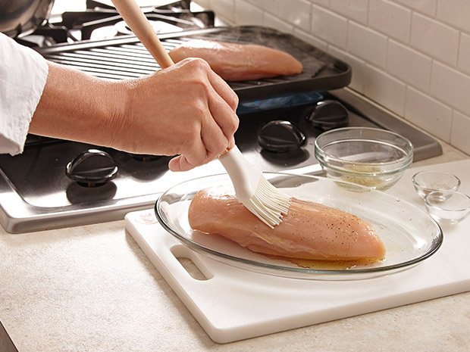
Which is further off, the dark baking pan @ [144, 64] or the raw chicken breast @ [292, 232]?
The dark baking pan.

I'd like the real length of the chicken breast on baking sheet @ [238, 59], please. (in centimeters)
About 16.8 centimeters.

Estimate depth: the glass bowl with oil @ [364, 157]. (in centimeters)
About 116.8 centimeters.

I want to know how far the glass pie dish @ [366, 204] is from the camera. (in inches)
About 41.5 inches.

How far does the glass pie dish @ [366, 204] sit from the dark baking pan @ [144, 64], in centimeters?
About 40.1 centimeters.

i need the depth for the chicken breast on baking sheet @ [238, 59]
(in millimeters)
About 1297 millimeters.

